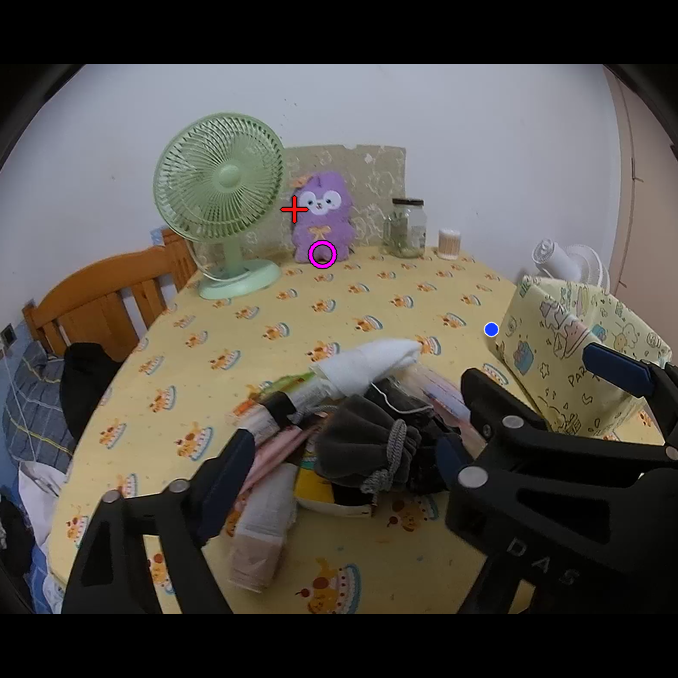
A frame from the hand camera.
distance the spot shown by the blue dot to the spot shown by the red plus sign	48cm.
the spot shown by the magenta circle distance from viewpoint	56cm.
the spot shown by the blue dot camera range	32cm.
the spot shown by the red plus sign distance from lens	55cm.
